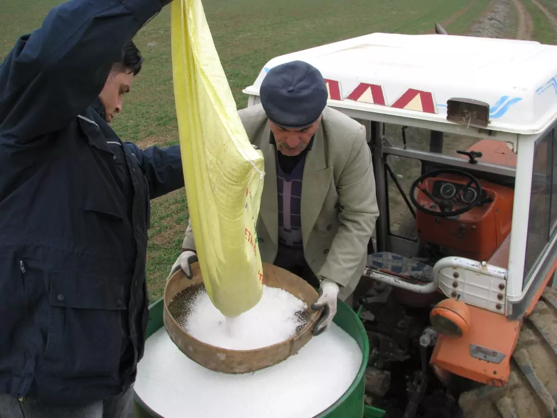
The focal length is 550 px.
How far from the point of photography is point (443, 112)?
2391 mm

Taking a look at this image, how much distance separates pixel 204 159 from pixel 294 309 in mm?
847

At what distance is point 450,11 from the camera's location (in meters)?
20.3

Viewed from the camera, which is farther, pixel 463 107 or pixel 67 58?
pixel 463 107

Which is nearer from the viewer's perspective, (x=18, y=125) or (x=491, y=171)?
(x=18, y=125)

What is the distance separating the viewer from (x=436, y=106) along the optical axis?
2416 mm

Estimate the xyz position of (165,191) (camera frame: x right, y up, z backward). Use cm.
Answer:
(-44, 7, -213)

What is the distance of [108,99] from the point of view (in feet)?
5.50

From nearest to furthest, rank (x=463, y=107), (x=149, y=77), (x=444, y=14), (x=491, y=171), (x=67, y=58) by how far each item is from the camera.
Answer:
(x=67, y=58) → (x=463, y=107) → (x=491, y=171) → (x=149, y=77) → (x=444, y=14)

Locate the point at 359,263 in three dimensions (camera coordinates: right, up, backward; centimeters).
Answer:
(37, -24, -248)

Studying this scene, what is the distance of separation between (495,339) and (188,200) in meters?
1.53

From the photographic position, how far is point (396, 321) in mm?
3199

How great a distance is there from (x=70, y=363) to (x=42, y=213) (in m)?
0.42

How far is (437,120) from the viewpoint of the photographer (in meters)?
2.38

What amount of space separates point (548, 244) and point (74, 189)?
89.7 inches

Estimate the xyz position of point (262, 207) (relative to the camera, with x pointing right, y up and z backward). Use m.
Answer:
(-0.07, 0.01, -2.49)

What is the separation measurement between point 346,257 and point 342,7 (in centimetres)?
2085

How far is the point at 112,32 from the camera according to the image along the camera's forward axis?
1379 mm

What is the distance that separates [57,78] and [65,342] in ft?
2.32

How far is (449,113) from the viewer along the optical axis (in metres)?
2.31

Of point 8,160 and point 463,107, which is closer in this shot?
point 8,160

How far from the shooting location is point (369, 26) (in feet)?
56.3

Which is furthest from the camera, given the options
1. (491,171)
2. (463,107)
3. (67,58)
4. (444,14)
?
(444,14)
